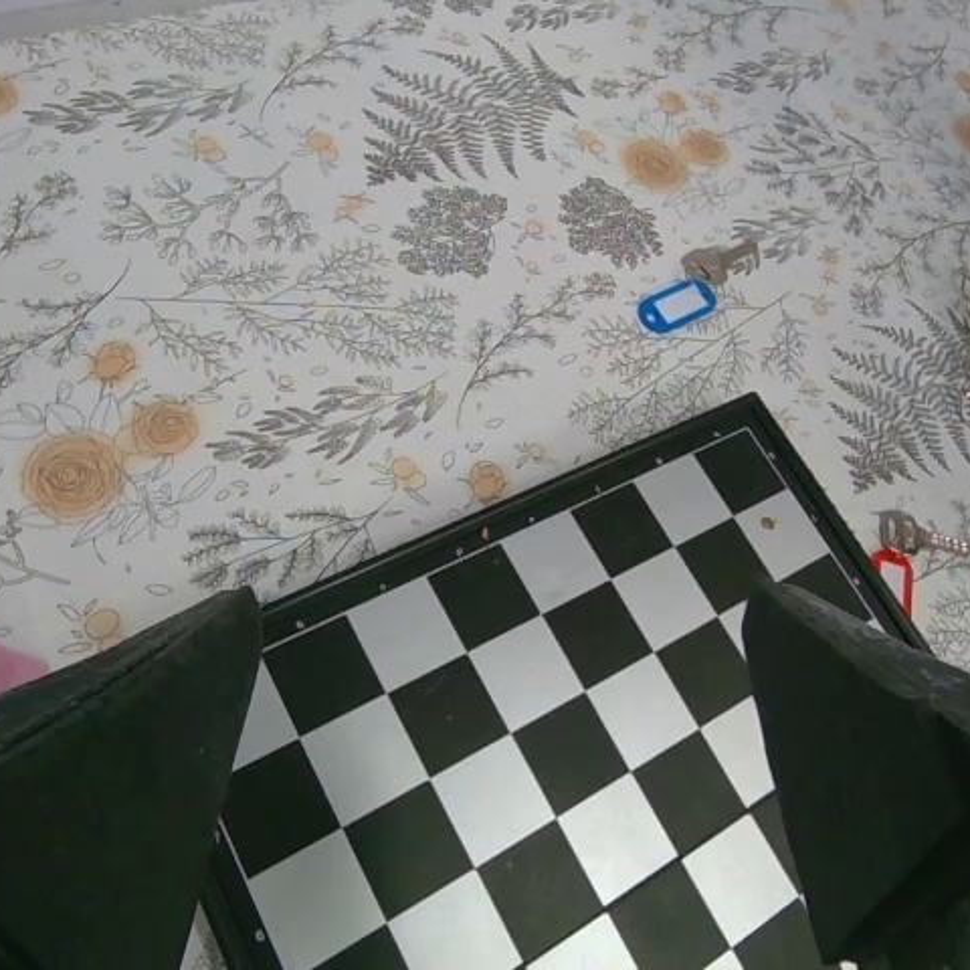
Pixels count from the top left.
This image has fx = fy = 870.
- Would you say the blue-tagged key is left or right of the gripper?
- Right.
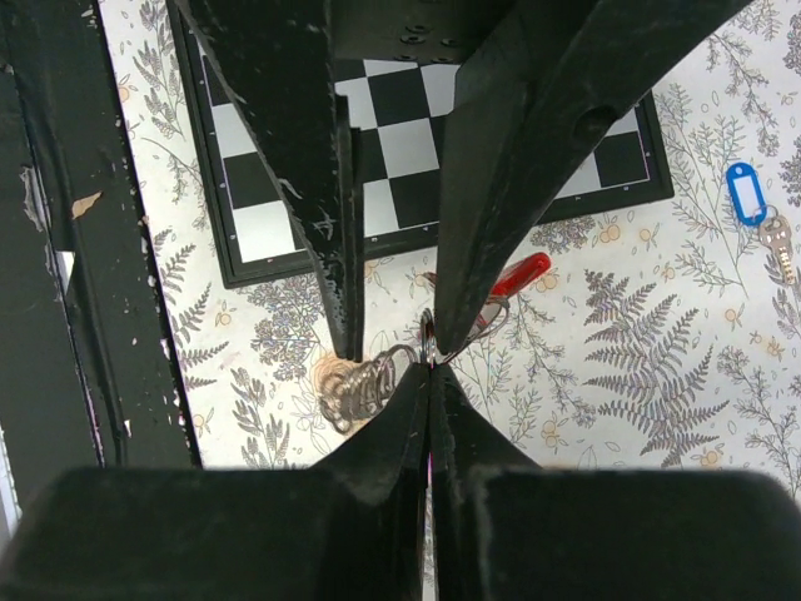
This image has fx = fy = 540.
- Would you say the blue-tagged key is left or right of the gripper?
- Right.
